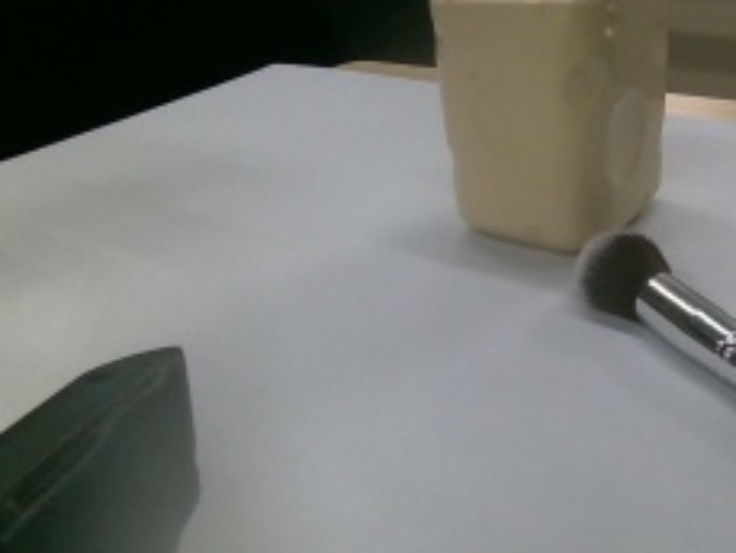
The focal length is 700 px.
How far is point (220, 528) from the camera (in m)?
0.207
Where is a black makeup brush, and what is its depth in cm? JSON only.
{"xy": [724, 339], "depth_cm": 22.9}
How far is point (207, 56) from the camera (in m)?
0.991
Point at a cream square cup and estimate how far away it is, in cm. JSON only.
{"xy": [554, 94], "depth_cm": 26.8}
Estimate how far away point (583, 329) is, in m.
0.269
